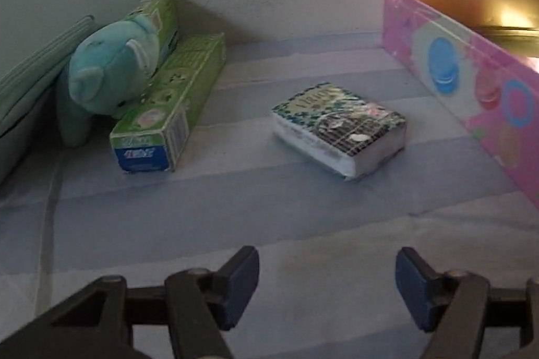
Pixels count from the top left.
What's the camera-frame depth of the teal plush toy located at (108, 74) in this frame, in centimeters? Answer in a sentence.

The distance between the lens and the teal plush toy located at (108, 74) is 21.7 centimeters.

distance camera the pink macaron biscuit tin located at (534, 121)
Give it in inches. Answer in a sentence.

The pink macaron biscuit tin located at (534, 121) appears at a camera distance of 7.9 inches.

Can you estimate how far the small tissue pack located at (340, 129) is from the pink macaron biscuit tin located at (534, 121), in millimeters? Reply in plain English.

Straight-line distance, the pink macaron biscuit tin located at (534, 121) to the small tissue pack located at (340, 129): 115 millimeters.

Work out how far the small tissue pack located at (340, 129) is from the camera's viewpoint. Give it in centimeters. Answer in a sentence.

The small tissue pack located at (340, 129) lies at roughly 23.3 centimeters from the camera.

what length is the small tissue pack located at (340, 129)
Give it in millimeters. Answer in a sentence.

Measured end to end, the small tissue pack located at (340, 129) is approximately 82 millimeters.

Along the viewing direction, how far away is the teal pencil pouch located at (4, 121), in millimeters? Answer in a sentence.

Measured from the camera, the teal pencil pouch located at (4, 121) is 185 millimeters away.

